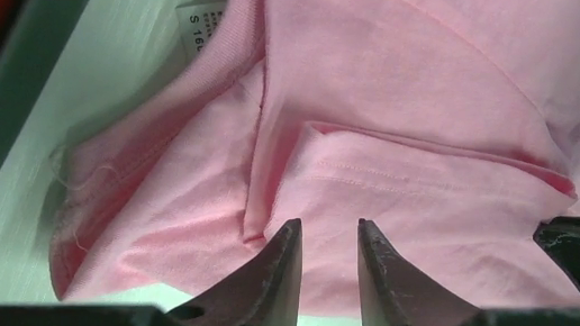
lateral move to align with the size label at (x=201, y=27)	0.041 metres left
